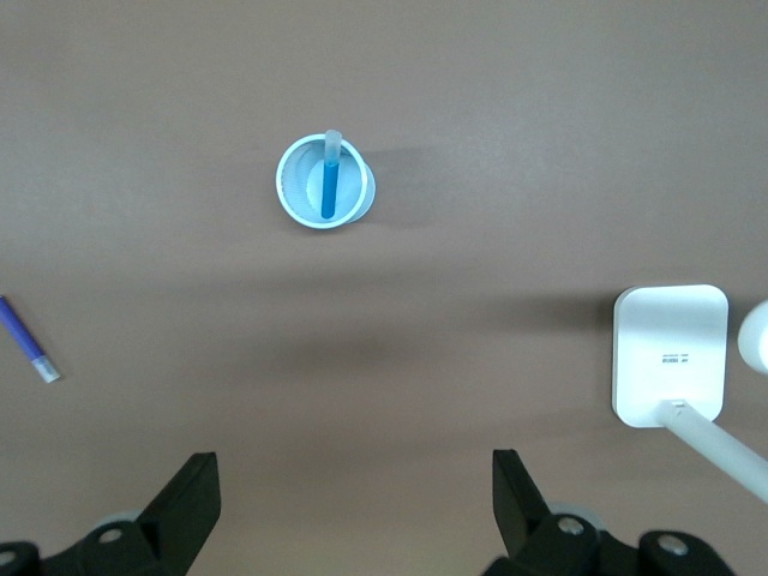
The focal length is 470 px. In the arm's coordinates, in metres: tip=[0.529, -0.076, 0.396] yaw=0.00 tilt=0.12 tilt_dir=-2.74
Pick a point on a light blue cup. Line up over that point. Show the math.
Light blue cup: pixel (300, 168)
Going straight down, the gripper lands at: (410, 286)
Gap right in the image ~ -0.114 m
Gap up in the image ~ 0.135 m
Image right, in the arm's axes = (cos(yaw), sin(yaw)) = (cos(0.00), sin(0.00)) = (1.000, 0.000)
Image up, in the arm's axes = (-sin(yaw), cos(yaw)) = (0.000, 1.000)
Move = gap right * image right + gap up * image up = -0.114 * (1.000, 0.000) + 0.135 * (0.000, 1.000) = (-0.114, 0.135) m
New position = tip + move = (0.529, -0.076) + (-0.114, 0.135) = (0.415, 0.059) m
Distance to move = sqrt((-0.114)**2 + 0.135**2) = 0.177 m
Already lined up (within 0.02 m)? 0.177 >= 0.02, so no
